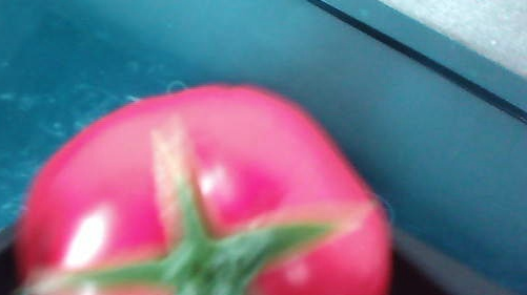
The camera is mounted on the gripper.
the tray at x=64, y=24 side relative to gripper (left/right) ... left
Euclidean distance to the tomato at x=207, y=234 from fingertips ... 4.2 cm
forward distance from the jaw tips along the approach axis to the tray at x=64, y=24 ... 5.7 cm
